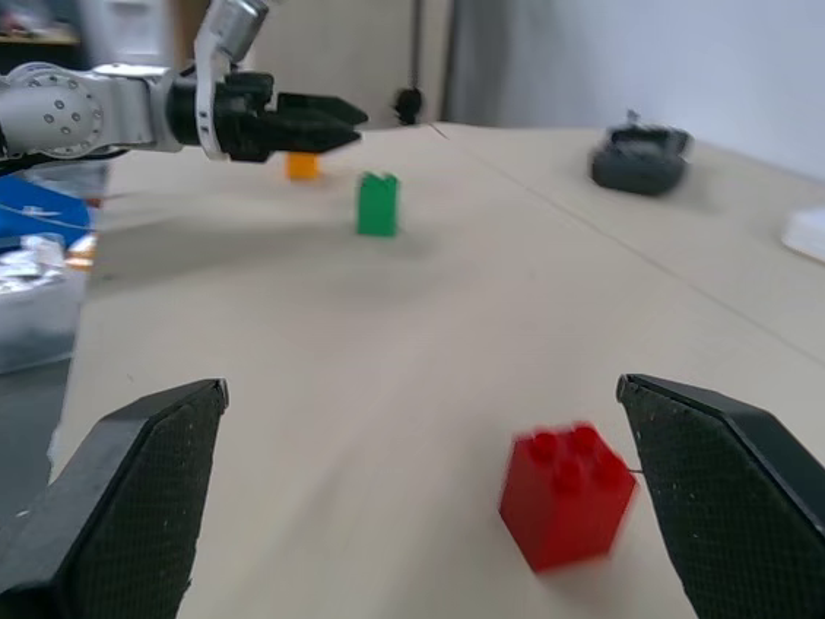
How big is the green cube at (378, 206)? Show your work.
Physical size ~ 4.5 cm
Edge pixels: (378, 175), (378, 235)
Size in the image = 235 - 175 = 60 px
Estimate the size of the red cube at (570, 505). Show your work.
Physical size ~ 4.6 cm
Edge pixels: (550, 431), (585, 559)
Size in the image = sqrt((585 - 550)**2 + (559 - 431)**2) = 133 px
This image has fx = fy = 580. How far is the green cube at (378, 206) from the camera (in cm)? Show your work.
Distance = focal length * physical size / size in the image = 580 * 4.5 / 60 = 43.5 cm
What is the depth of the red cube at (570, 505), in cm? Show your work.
Distance = focal length * physical size / size in the image = 580 * 4.6 / 133 = 20.1 cm
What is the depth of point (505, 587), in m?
0.193
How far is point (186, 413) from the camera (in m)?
0.085
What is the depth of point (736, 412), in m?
0.075
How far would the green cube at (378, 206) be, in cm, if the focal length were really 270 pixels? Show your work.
Distance = focal length * physical size / size in the image = 270 * 4.5 / 60 = 20.2 cm
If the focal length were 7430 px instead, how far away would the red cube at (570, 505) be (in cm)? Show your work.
Distance = focal length * physical size / size in the image = 7430 * 4.6 / 133 = 257.0 cm
